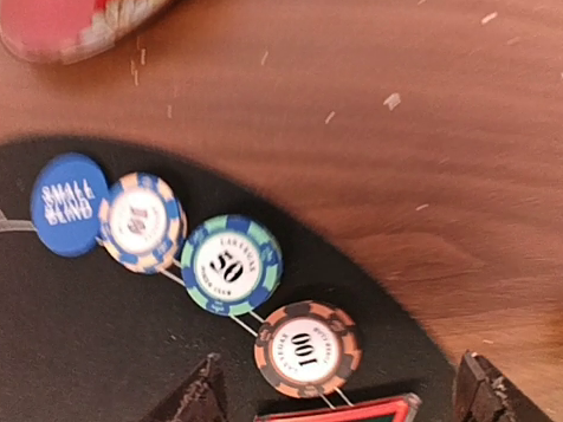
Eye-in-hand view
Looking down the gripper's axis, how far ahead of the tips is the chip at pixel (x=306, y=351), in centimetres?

4.3

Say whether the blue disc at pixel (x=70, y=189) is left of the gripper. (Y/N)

Y

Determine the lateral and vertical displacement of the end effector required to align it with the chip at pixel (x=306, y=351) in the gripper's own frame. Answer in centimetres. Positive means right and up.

(-1.4, -4.0)

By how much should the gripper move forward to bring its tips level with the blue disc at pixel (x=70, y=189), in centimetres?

8.5

